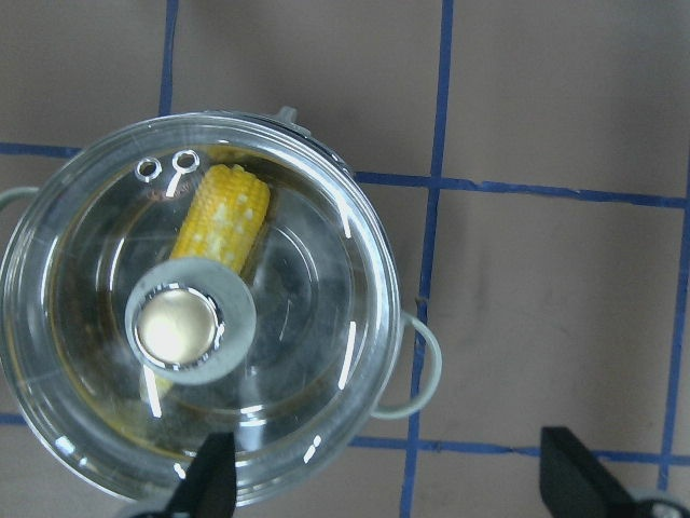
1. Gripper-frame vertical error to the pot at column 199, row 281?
Up: 4 centimetres
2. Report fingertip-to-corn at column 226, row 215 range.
Approximately 22 centimetres
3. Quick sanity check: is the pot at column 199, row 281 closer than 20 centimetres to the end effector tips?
Yes
